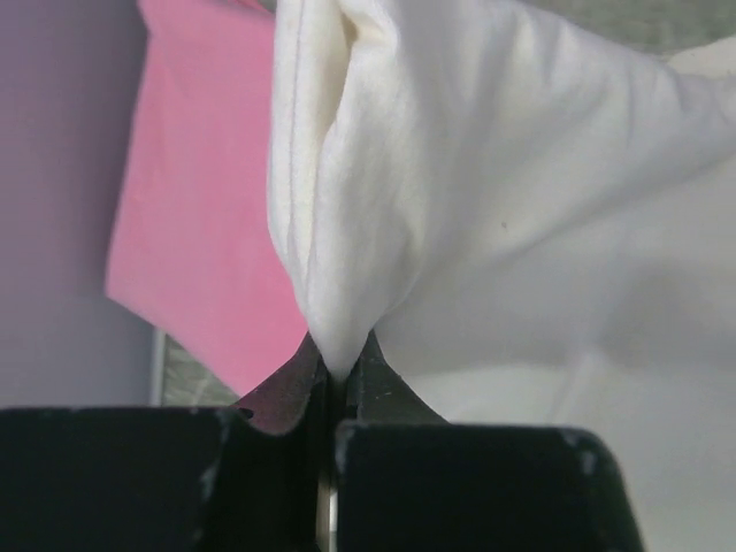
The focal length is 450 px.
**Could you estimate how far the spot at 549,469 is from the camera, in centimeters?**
approximately 3.1 cm

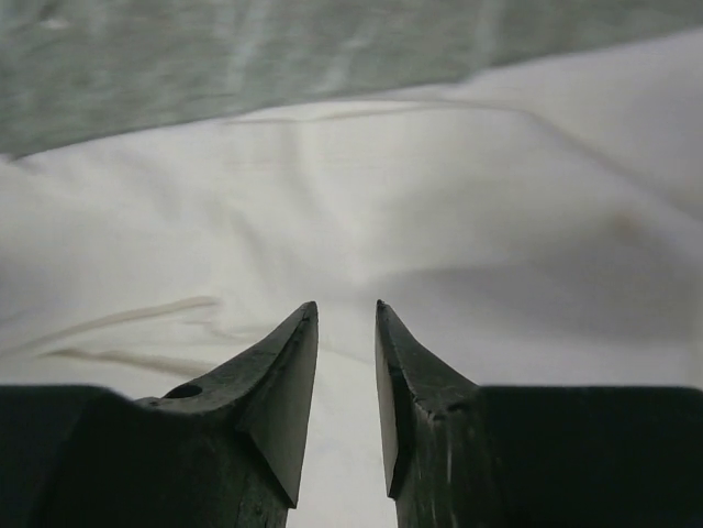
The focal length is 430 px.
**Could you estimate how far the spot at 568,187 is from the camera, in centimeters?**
approximately 17.3 cm

